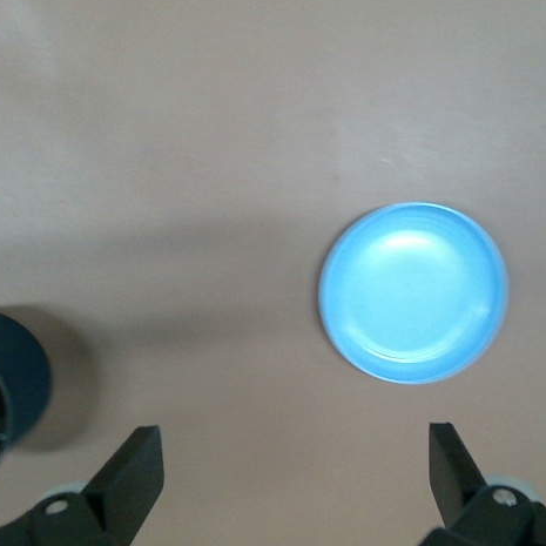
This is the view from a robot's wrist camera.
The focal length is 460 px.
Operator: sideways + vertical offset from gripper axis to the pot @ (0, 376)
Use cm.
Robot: 28.6 left, 7.0 down
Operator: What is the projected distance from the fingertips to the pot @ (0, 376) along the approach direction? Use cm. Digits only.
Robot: 24.6
